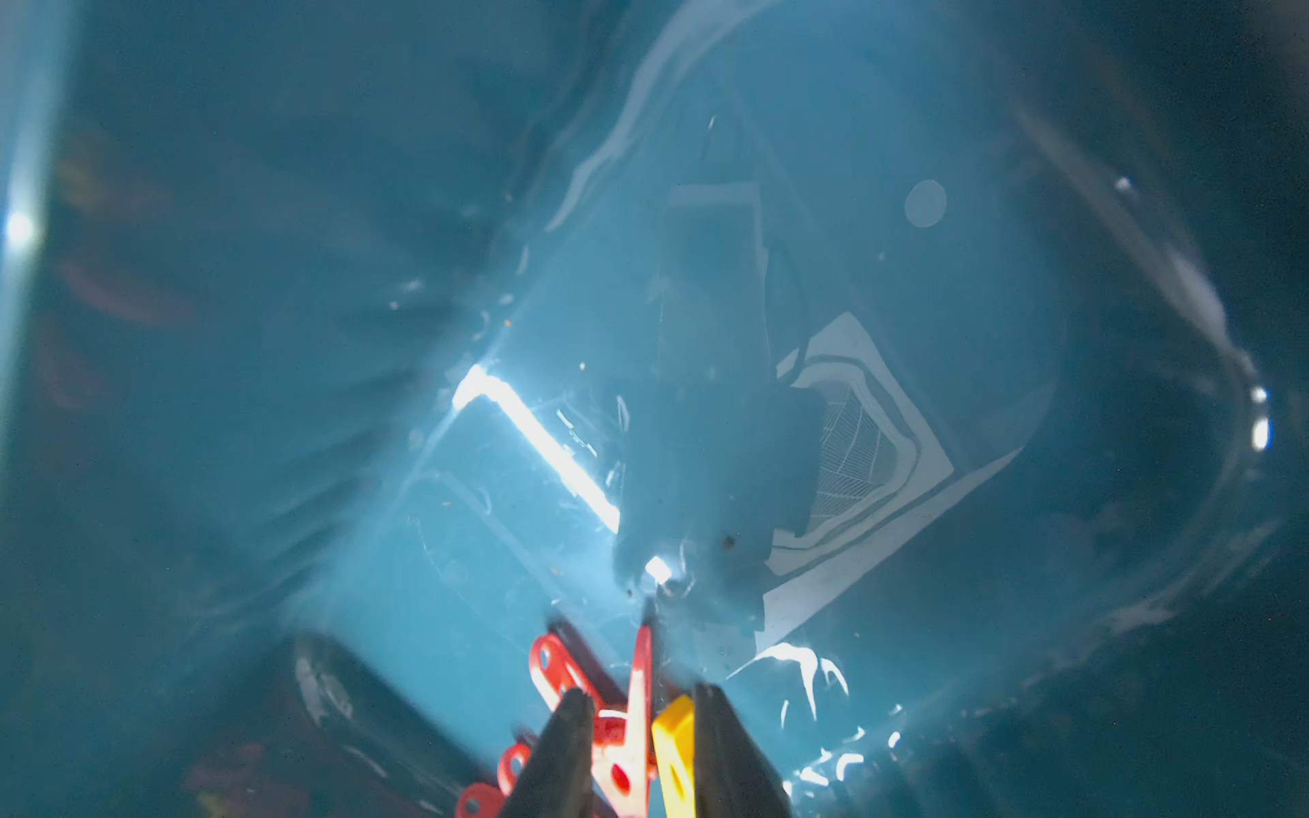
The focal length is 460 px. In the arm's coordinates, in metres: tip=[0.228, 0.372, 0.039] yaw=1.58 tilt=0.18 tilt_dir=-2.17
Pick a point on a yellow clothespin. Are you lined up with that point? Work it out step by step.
Yellow clothespin: at (672, 737)
Going straight down, the gripper lands at: (660, 616)
Gap right in the picture ≈ 0.006 m
Gap up in the picture ≈ -0.018 m
Picture right, in the arm's axes = (cos(yaw), sin(yaw)) = (cos(1.58), sin(1.58)) = (-0.009, 1.000)
Picture up, in the arm's axes = (-sin(yaw), cos(yaw)) = (-1.000, -0.009)
Move = gap right × picture right + gap up × picture up = 0.006 × (-0.009, 1.000) + (-0.018) × (-1.000, -0.009) = (0.018, 0.006) m
Goal = tip + move = (0.228, 0.372) + (0.018, 0.006) = (0.246, 0.378) m
Length of the move = √(0.018² + 0.006²) = 0.019 m
Lined up (within 0.02 m)? 0.019 < 0.02, so yes
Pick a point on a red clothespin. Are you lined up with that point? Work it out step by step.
Red clothespin: at (626, 737)
Going straight down, the gripper lands at: (660, 616)
Gap right in the picture ≈ -0.005 m
Gap up in the picture ≈ -0.022 m
Picture right, in the arm's axes = (cos(yaw), sin(yaw)) = (cos(1.58), sin(1.58)) = (-0.009, 1.000)
Picture up, in the arm's axes = (-sin(yaw), cos(yaw)) = (-1.000, -0.009)
Move = gap right × picture right + gap up × picture up = -0.005 × (-0.009, 1.000) + (-0.022) × (-1.000, -0.009) = (0.022, -0.005) m
Goal = tip + move = (0.228, 0.372) + (0.022, -0.005) = (0.250, 0.367) m
Length of the move = √(0.022² + (-0.005)²) = 0.023 m
Lined up (within 0.02 m)? 0.023 ≥ 0.02, so no
